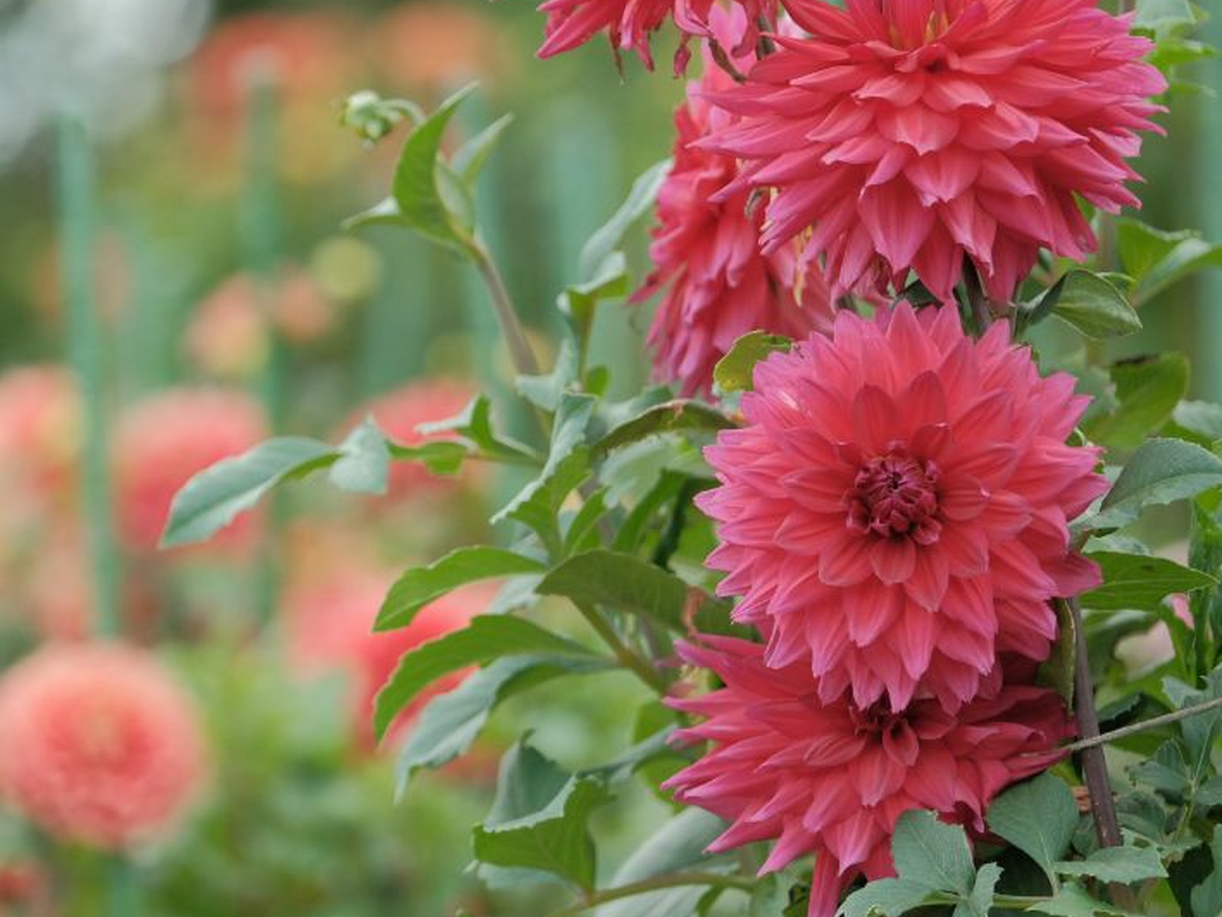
<question>Please tell me the depth of the out-of-focus leaf at pixel x=447, y=581 as seen from the camera. Answer in inches. Roughly is fine.</question>
<answer>44</answer>
<question>Is the green leaf at pixel x=462, y=655 or is the pink dahlia flower at pixel x=945, y=118 the farther one from the camera?</question>
<answer>green leaf</answer>
<question>How far is the bright green leaf at pixel x=240, y=486 from where the picture was taken? Answer in inches. Roughly is fine.</question>
<answer>46</answer>
<question>the spot at x=1121, y=404 vs the spot at x=760, y=705, which is further away</question>
<answer>spot at x=1121, y=404</answer>
<question>I want to know how far the spot at x=995, y=238 is from the camera. Answer in inches. Roughly is fine.</question>
<answer>39</answer>
<question>Camera-to-spot at x=1003, y=562 range? Answer in inches. Roughly is fine.</question>
<answer>38</answer>
